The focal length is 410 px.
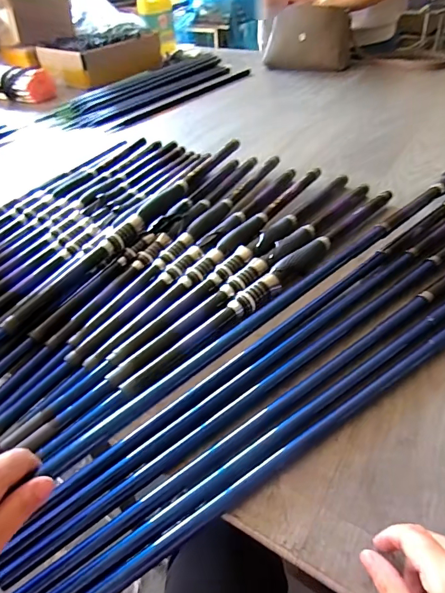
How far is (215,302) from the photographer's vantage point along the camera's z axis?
1.662 feet

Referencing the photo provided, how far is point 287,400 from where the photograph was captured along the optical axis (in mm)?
405

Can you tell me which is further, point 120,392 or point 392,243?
point 392,243

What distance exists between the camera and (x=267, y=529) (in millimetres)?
322

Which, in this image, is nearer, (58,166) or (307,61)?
(58,166)

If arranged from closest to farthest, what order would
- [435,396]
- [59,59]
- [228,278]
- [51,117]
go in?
[435,396], [228,278], [51,117], [59,59]

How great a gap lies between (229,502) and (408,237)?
16.99 inches

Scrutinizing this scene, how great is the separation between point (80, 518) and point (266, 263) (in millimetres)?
352

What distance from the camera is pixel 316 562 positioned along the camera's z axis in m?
0.303

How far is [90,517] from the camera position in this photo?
33.3 cm

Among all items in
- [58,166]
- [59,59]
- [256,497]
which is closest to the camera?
[256,497]

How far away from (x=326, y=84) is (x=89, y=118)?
2.256 feet

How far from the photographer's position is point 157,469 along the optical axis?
1.185 ft

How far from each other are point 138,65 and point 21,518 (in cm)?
154.2

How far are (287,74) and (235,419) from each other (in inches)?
49.32

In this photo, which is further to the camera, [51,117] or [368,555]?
[51,117]

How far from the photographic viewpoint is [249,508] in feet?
1.098

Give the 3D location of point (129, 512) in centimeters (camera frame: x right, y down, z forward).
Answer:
(-7.6, 17.5, 33.2)

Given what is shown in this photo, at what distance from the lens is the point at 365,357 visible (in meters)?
0.433

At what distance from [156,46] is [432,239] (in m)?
1.334

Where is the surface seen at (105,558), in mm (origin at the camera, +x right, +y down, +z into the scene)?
(-88, 198, 309)

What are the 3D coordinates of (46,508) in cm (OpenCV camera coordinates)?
(-14.2, 17.1, 33.0)

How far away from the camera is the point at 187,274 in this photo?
0.534 meters
